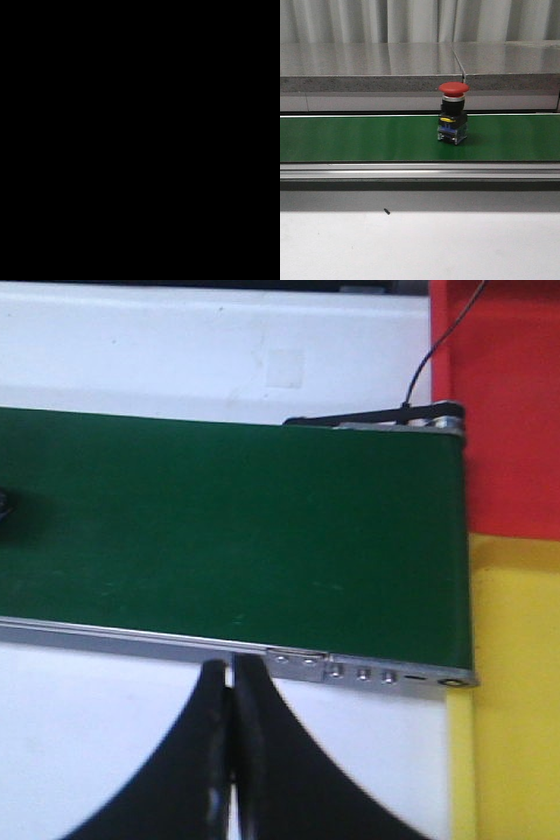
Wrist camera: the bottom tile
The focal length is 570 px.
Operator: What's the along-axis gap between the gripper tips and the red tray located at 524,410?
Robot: 355 mm or so.
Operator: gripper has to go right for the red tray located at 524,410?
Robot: yes
